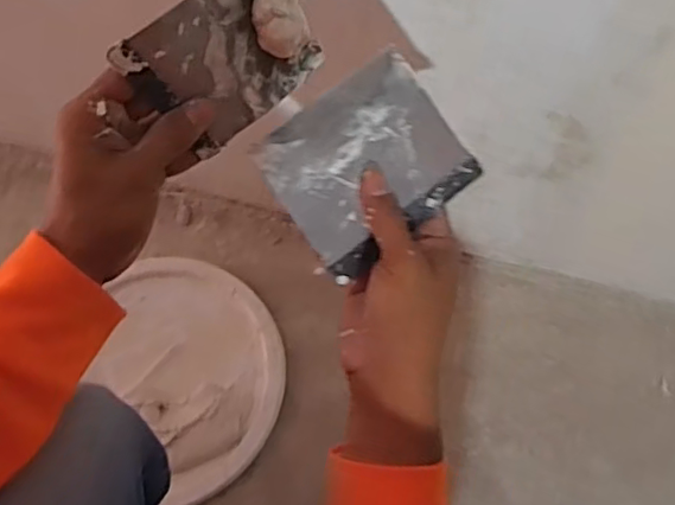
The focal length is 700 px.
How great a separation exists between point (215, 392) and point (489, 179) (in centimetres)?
39.3

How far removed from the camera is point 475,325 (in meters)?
0.861

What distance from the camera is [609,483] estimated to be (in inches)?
31.20

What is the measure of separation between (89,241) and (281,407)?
1.518ft

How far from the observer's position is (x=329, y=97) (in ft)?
1.449

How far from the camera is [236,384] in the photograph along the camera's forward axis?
32.62 inches

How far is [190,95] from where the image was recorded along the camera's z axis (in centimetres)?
41.9

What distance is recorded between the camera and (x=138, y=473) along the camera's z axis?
0.497 meters

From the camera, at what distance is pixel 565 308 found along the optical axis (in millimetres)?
874

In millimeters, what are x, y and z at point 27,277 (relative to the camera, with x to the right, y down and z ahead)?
(-173, 14, 394)

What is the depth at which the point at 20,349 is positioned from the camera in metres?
0.399

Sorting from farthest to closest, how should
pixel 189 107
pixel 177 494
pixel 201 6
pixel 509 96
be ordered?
1. pixel 177 494
2. pixel 509 96
3. pixel 189 107
4. pixel 201 6

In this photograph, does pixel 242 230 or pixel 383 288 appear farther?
pixel 242 230

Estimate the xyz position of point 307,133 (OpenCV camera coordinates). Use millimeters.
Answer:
(-18, -74, 432)

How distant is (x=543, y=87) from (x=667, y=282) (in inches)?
12.99

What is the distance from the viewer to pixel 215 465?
788mm

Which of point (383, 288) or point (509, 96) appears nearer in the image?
point (383, 288)

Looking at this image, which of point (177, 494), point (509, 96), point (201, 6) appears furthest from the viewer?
point (177, 494)

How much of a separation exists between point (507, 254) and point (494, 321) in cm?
8.5

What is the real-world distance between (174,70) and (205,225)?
1.806ft

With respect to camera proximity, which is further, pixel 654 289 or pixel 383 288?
pixel 654 289

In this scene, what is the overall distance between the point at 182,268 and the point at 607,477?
22.01 inches

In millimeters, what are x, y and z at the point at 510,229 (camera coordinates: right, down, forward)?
(204, -28, 828)
